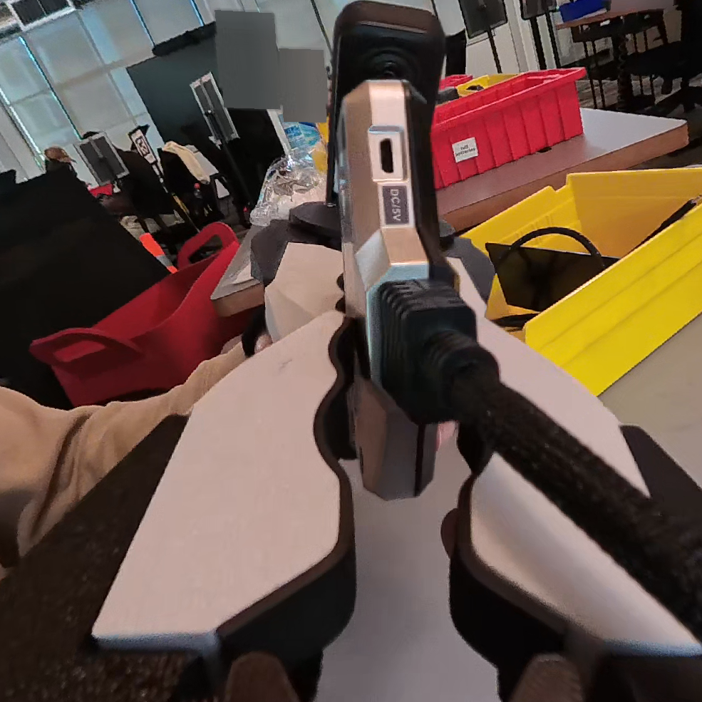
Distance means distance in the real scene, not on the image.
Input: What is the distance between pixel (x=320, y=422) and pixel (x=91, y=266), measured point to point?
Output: Around 130.2 cm.
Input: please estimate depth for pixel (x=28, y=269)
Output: 118.4 cm from the camera.
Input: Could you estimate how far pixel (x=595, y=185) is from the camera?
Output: Approximately 60.7 cm.
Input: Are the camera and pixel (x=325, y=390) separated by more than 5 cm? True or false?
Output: true
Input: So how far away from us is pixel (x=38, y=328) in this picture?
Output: Around 114.1 cm.
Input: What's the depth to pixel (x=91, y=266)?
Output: About 127.2 cm.
